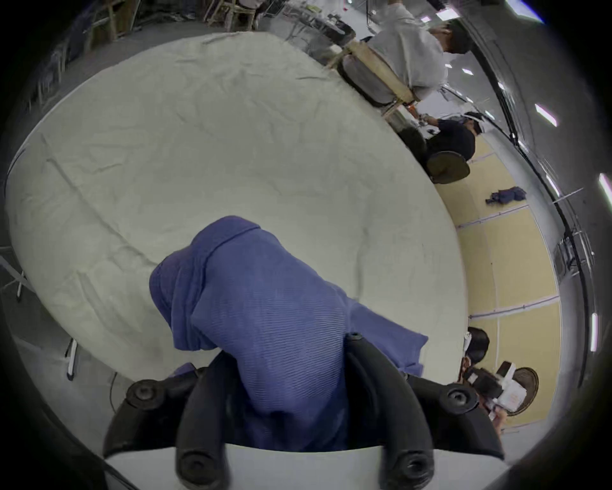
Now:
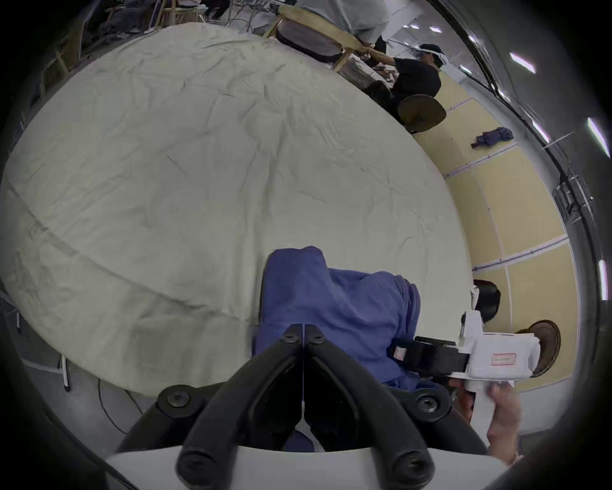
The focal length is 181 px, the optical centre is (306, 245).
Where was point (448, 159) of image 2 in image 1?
[462, 212]
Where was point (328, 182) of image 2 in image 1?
[393, 255]
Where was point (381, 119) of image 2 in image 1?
[419, 181]
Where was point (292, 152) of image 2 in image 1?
[376, 229]
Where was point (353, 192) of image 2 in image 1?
[404, 262]
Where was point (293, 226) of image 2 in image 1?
[376, 292]
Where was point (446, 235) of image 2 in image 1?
[452, 290]
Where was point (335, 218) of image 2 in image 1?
[395, 284]
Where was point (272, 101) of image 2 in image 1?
[360, 171]
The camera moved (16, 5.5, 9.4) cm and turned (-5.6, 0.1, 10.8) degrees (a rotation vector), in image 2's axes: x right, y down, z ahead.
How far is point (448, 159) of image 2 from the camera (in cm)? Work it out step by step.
Match in image 1: (462, 212)
Lens distortion: too large to triangulate
Depth ≈ 140.1 cm
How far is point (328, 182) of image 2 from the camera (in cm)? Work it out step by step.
Match in image 1: (393, 255)
Lens distortion: too large to triangulate
Depth ≈ 29.2 cm
